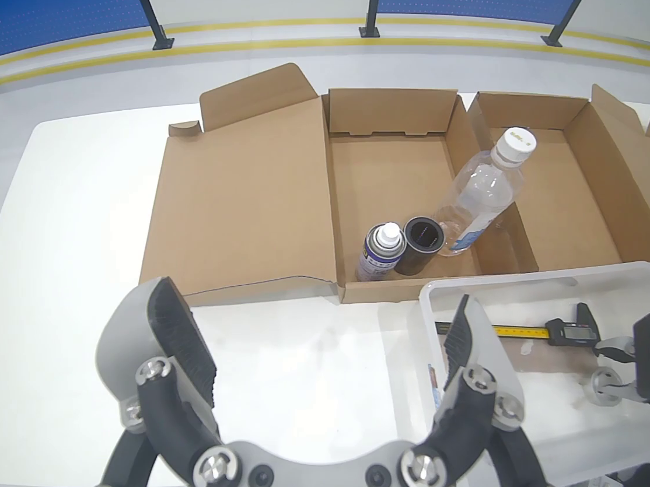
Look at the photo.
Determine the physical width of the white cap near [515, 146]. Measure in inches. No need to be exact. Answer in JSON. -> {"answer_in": 1}
